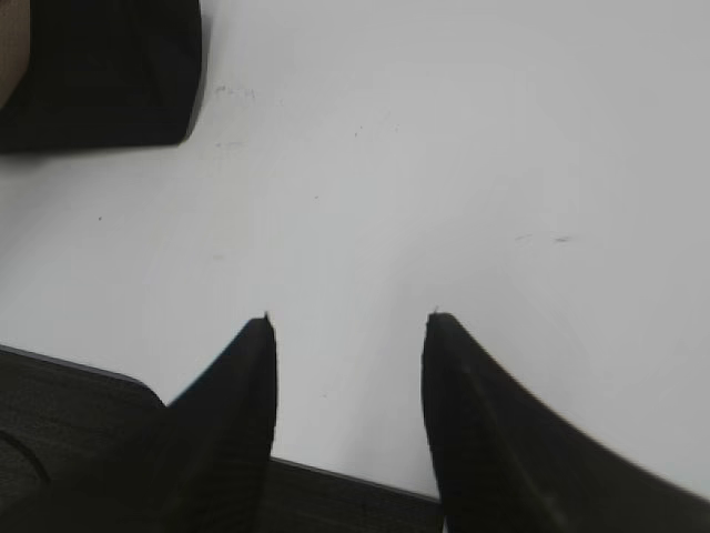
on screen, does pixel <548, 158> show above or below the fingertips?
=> In the frame, pixel <548, 158> is above the fingertips.
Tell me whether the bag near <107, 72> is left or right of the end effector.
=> Left, as far as I can tell.
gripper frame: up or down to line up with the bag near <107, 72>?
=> Move the gripper up.
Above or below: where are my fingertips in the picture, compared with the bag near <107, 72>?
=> The fingertips appear below the bag near <107, 72> in the picture.
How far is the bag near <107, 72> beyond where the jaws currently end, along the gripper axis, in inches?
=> 10.9 inches from the fingertips.
